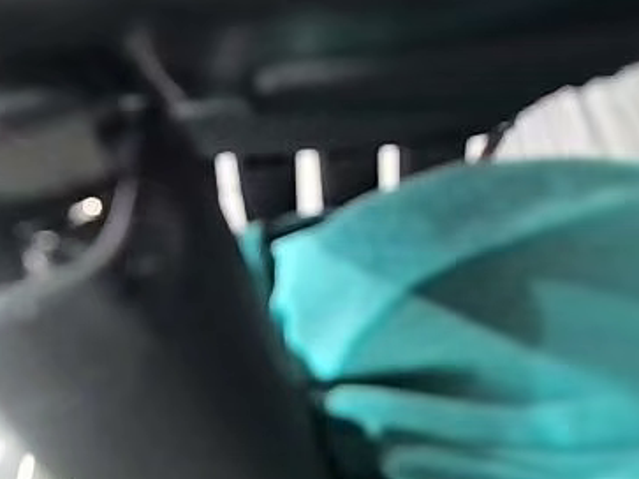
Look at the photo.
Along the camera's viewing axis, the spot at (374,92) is 7.0 centimeters out.
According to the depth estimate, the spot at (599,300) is 9.4 centimeters from the camera.
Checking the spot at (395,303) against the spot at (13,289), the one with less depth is the spot at (13,289).
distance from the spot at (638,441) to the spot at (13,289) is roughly 9.5 centimeters
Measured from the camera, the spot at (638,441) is 8.4 centimeters away.
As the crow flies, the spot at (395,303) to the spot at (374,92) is 4.4 centimeters.
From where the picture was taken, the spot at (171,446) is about 7.7 centimeters away.
